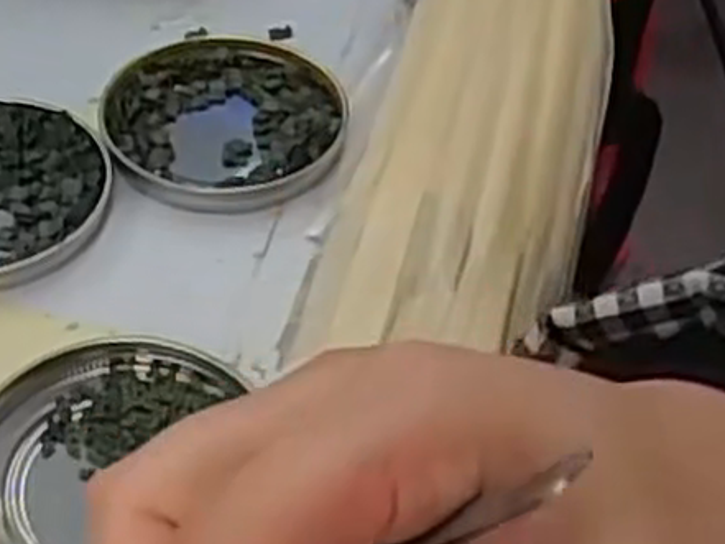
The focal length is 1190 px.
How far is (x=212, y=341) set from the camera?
0.335m

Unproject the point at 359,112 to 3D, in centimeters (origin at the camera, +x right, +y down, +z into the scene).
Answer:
(-0.2, -5.2, 39.4)

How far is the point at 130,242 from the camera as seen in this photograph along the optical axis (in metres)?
0.349

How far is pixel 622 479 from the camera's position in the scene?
196 millimetres

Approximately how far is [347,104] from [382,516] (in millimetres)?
238

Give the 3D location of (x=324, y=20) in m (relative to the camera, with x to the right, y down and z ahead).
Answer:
(-0.014, -0.092, 0.436)

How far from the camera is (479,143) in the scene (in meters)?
0.390

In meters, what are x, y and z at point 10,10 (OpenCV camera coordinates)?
(-0.134, -0.100, 0.439)

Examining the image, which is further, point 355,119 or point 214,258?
point 355,119

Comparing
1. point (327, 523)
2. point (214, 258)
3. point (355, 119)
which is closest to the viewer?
point (327, 523)

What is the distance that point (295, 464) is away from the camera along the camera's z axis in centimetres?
17.8

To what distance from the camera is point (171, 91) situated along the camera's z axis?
0.396 m

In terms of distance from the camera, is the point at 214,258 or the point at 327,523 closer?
the point at 327,523

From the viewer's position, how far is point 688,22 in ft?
5.629

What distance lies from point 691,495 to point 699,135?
1.674m

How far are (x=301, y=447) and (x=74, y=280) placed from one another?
0.173 meters

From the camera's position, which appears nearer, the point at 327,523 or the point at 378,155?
the point at 327,523

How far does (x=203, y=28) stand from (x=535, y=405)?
0.275 meters

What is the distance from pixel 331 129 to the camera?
0.381 m

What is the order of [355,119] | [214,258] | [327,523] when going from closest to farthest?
[327,523] → [214,258] → [355,119]

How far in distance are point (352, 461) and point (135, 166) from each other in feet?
0.693

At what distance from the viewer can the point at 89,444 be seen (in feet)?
0.988
